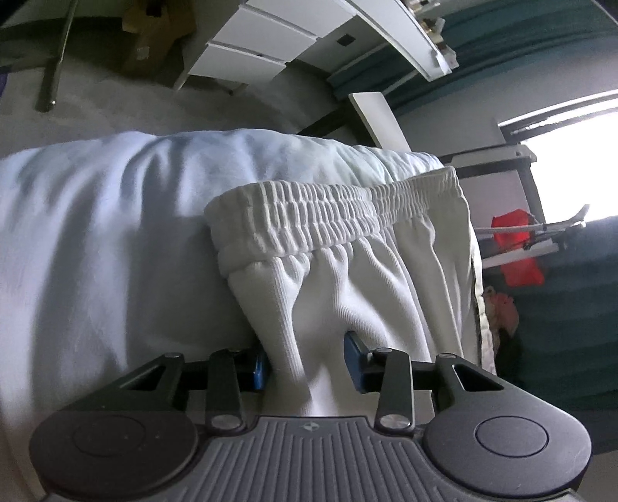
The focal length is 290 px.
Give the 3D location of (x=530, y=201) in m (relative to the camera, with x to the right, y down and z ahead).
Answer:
(1.284, -0.415, 1.309)

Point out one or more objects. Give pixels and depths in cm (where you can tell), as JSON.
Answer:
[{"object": "trouser cloth", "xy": [294, 340]}, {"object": "gathered elastic waistband", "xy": [332, 216], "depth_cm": 18.5}, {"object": "pale blue-white duvet", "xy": [108, 232], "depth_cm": 11.4}]

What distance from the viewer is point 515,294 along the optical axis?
4.466 ft

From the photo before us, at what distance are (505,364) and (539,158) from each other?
1236mm

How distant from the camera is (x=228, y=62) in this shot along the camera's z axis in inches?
31.58

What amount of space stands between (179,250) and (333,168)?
0.185 m

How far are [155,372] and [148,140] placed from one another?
0.534 ft

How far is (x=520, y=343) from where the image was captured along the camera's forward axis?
1257 millimetres

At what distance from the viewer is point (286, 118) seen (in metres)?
1.312

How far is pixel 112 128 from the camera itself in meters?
0.704

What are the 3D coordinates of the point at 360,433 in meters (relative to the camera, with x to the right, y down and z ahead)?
(0.011, 0.037, 0.058)

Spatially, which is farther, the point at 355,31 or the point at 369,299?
the point at 355,31

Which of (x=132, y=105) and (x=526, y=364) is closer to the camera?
(x=132, y=105)

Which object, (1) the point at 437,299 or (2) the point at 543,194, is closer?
(1) the point at 437,299

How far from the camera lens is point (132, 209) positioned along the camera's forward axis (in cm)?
12.9

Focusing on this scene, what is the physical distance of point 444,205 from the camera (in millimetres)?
338

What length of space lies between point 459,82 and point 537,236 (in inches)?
41.02

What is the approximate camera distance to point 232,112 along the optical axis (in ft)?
3.541
